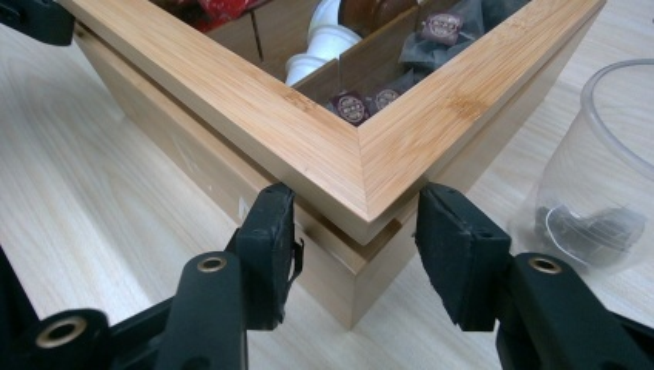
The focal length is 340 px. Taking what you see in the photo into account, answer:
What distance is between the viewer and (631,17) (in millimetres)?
324

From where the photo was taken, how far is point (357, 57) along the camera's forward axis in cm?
17.7

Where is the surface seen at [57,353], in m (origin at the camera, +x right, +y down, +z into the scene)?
(-0.039, 0.025, 0.048)

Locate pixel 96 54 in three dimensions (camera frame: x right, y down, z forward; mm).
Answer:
(-127, -72, 184)

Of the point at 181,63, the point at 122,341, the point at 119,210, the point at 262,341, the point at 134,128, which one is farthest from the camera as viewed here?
the point at 134,128

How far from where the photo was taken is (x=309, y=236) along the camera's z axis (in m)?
0.096

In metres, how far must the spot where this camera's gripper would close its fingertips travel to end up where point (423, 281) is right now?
0.090

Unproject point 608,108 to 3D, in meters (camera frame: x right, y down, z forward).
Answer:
(0.123, -0.033, 0.146)

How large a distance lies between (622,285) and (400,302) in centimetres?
11.6

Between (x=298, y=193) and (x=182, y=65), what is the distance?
64 mm

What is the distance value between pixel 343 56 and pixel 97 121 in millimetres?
203

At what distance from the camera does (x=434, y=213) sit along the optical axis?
0.280 ft

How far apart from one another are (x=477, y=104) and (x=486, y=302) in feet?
0.195

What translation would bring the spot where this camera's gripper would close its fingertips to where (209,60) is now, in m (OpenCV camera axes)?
(-0.050, -0.050, 0.006)

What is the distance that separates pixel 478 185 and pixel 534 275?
0.161 metres

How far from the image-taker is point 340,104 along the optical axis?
0.175 metres

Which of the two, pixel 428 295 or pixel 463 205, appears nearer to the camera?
pixel 463 205

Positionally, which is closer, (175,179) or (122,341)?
(122,341)

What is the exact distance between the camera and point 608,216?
12.3 cm

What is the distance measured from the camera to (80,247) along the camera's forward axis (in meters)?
0.192

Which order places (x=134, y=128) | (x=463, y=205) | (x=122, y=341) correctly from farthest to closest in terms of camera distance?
(x=134, y=128) > (x=463, y=205) > (x=122, y=341)

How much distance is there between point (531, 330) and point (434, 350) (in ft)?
0.380

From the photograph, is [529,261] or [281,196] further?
[281,196]

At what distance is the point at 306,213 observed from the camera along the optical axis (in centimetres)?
9.7

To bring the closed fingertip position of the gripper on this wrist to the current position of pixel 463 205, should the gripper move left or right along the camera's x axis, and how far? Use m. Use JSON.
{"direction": "right", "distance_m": 0.024}

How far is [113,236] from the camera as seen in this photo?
0.196 metres

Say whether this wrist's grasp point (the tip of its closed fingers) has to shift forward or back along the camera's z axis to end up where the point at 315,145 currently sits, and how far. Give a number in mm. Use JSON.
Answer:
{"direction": "back", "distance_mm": 22}
